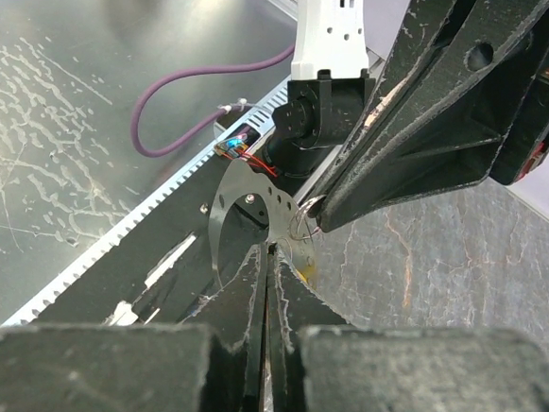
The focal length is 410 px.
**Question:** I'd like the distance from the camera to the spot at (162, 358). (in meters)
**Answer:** 0.032 meters

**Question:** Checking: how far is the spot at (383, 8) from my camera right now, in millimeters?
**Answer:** 645 millimeters

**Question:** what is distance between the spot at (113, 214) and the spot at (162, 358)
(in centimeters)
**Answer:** 40.6 centimeters

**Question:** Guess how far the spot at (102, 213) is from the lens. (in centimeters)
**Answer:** 40.6 centimeters

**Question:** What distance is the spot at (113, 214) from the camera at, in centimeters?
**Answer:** 40.9 centimeters

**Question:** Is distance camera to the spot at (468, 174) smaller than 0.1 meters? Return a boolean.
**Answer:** false

